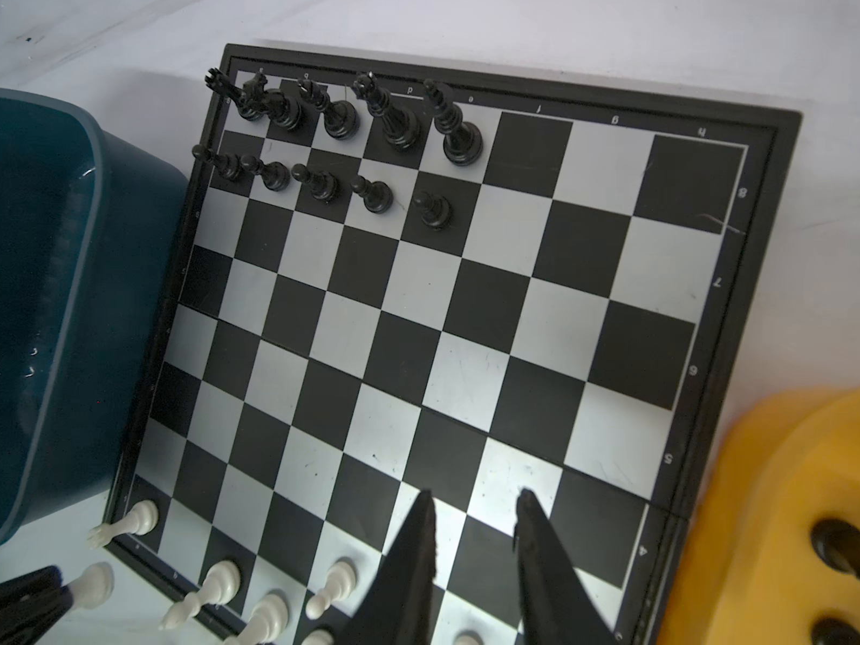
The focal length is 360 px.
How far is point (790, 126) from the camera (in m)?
0.145
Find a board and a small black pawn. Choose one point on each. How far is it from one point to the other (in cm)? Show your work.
Board: pixel (375, 358), depth ≈ 19.0 cm
Small black pawn: pixel (275, 176), depth ≈ 20.6 cm
Difference in the image plane ≈ 11.2 cm
Depth difference = 20.6 − 19.0 = 1.6 cm
Distance = √(difference in the image plane² + depth difference²) = √(11.2² + 1.6²) = 11.3 cm
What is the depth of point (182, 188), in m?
0.243
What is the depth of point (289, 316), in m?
0.207
